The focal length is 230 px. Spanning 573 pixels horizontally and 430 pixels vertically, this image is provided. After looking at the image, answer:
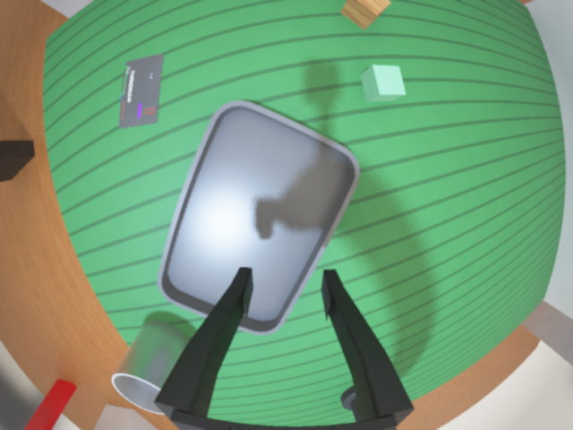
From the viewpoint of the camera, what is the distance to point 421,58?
21.2 centimetres

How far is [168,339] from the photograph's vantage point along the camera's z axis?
238 mm

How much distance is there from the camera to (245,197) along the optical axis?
0.232 meters

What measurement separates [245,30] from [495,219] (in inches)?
18.41

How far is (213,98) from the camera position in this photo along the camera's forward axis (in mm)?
207

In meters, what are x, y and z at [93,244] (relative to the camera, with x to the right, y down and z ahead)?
(-0.258, 0.039, 0.228)

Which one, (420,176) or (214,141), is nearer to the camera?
(214,141)

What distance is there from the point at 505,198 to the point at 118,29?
651mm

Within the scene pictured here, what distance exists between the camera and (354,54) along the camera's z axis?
0.681 ft

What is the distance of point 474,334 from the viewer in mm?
349

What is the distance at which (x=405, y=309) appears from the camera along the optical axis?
293mm

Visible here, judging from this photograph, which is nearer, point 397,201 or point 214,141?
point 214,141

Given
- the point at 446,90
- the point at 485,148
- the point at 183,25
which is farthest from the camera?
the point at 485,148

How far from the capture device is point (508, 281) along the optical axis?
0.326m

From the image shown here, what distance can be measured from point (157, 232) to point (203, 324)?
0.166m

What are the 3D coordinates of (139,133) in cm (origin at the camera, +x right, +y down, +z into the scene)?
(-16.4, -9.0, 20.6)

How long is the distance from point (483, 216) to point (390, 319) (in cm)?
22.4
